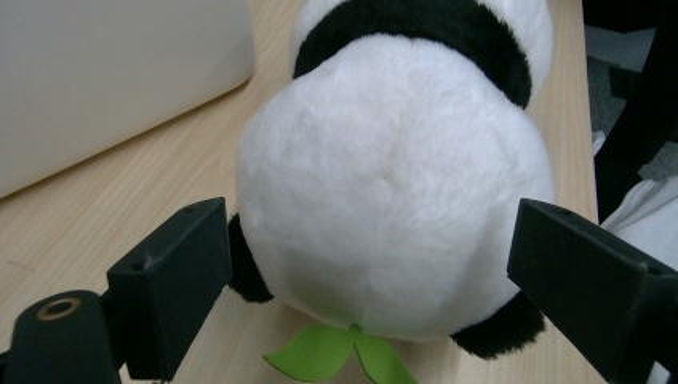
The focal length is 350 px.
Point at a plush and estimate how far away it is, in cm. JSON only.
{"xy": [394, 156], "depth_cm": 10.9}
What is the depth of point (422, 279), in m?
0.108
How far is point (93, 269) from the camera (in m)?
0.201
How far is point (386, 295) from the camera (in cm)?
11.0
